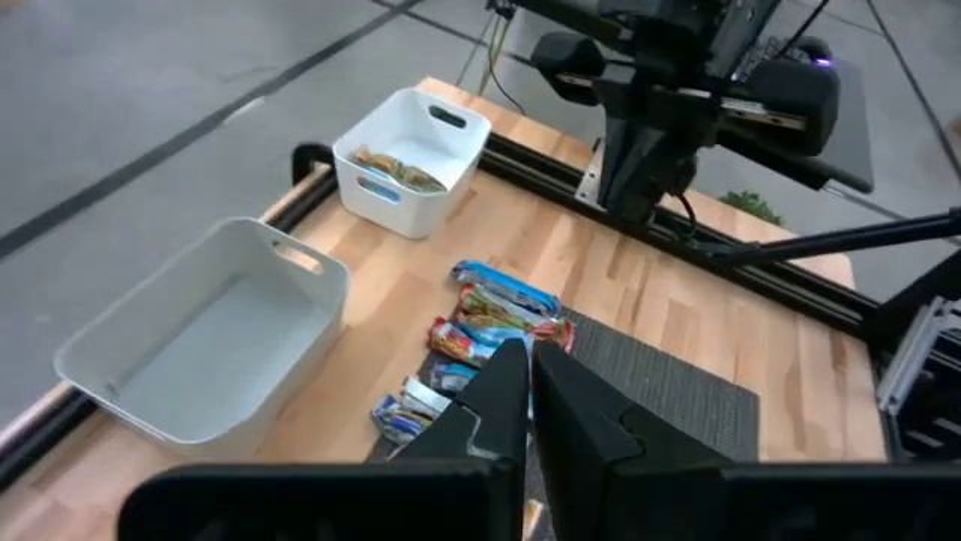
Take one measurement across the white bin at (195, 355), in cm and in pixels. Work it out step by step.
True size ~ 15.1 cm
Opposite edges: (146, 279), (294, 388)
Size in pixels = sqrt((294 - 146)**2 + (388 - 279)**2) = 184 px
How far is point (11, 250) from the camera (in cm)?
140.5
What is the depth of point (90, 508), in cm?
36.0
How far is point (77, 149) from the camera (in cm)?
169.7
